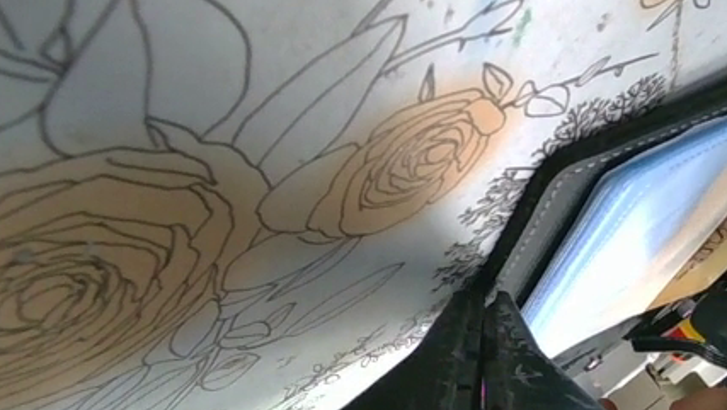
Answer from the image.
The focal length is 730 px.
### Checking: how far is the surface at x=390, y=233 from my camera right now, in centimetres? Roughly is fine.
About 10 centimetres

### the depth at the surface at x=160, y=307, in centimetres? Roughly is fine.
About 8 centimetres

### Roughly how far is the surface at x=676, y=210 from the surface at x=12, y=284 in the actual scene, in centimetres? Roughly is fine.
About 13 centimetres

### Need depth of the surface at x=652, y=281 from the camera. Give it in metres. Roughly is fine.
About 0.19 metres

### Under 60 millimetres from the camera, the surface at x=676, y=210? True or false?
False

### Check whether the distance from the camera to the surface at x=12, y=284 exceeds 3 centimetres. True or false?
True

